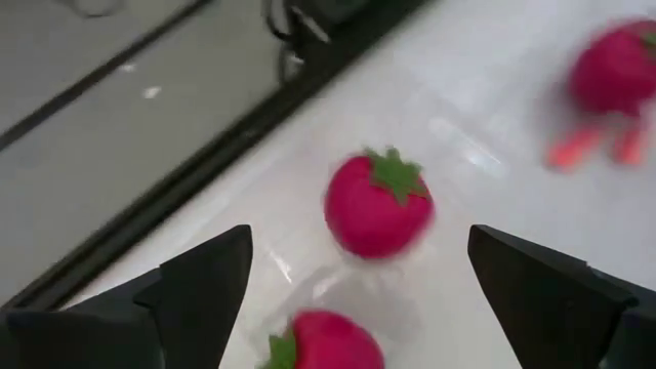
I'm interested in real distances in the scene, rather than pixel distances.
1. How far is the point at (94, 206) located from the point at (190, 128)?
approx. 41.4 cm
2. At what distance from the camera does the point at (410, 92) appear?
approx. 27.6 cm
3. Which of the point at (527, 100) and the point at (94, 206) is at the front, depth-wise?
the point at (527, 100)
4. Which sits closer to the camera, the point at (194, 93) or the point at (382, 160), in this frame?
the point at (382, 160)
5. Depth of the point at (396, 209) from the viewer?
approx. 18.4 cm
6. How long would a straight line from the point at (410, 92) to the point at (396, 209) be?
approx. 13.3 cm
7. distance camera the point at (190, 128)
approx. 120.6 cm
